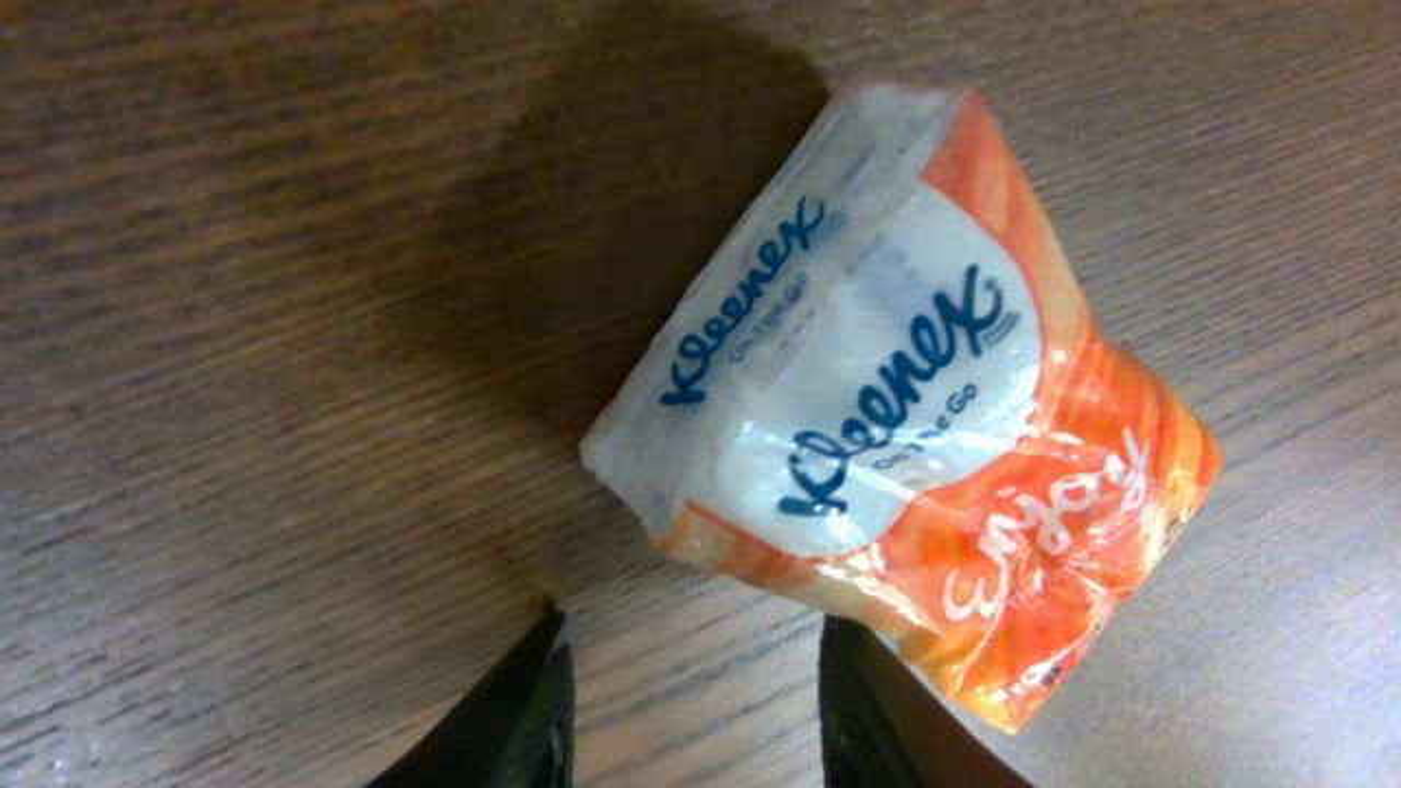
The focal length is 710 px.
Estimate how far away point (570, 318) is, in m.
0.082
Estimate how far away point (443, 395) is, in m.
0.079
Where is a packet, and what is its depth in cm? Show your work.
Pixel: (883, 441)
Endpoints: (792, 599), (1059, 244)
Size in pixels = √((1059 - 792)² + (599 - 244)²) = 444 px
True size ≈ 4.6 cm
Distance from the camera = focal length × true size / size in pixels = 710 × 4.6 / 444 = 7.4 cm
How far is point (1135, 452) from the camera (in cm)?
8.3
